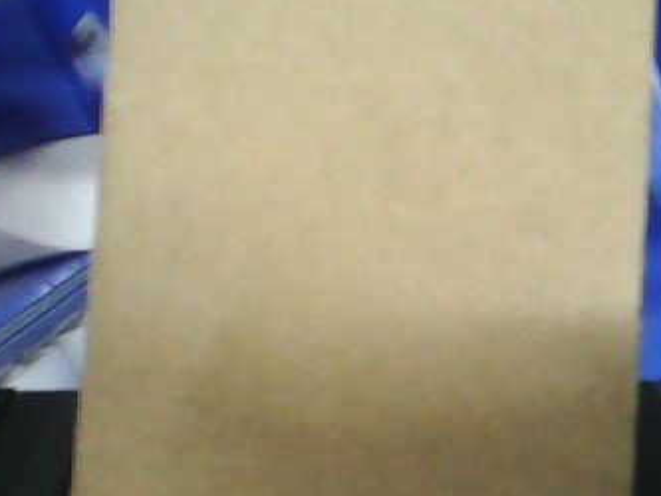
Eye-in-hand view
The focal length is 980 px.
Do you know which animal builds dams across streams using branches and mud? Beavers build dams from branches and mud.
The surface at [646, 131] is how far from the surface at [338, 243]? 1.2 inches.
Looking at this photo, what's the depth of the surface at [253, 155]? 3.7 inches.
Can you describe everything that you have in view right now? A plain tan cardboard surface fills most of my view, with a shadow across its lower part. Blurry blue and white shapes show behind it on the left, with more blue on the right. There are dark areas in both bottom corners.
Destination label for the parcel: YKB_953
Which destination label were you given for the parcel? YKB_953
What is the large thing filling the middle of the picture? A plain brown cardboard surface
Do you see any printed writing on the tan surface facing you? No, the tan surface looks blank.
